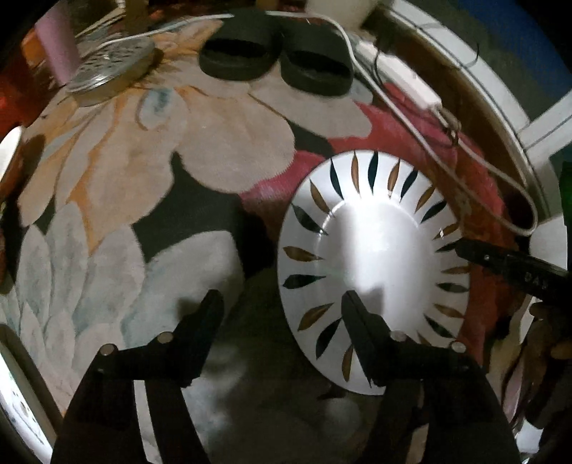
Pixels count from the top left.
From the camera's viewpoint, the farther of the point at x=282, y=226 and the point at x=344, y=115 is the point at x=344, y=115.
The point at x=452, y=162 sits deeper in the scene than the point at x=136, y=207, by 5 inches.
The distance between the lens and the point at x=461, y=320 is 6 inches.
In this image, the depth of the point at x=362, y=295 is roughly 6 inches.
